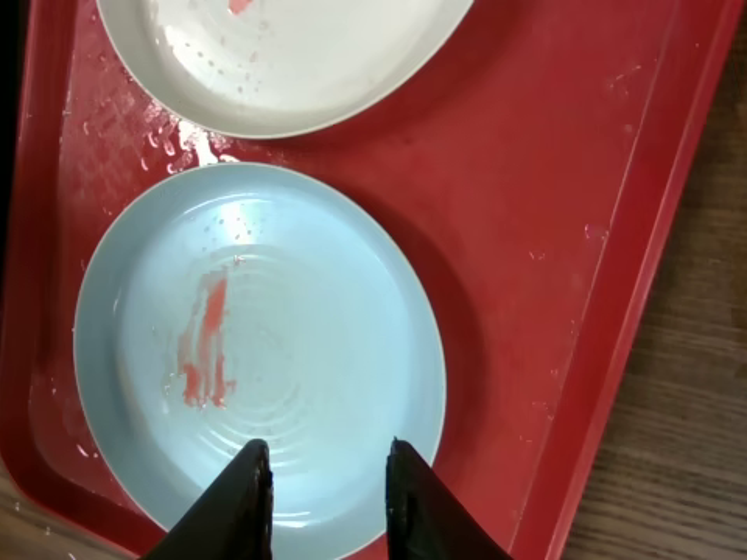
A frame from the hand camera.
Right now, the turquoise plate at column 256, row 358 is 6.0 inches from the gripper tips.
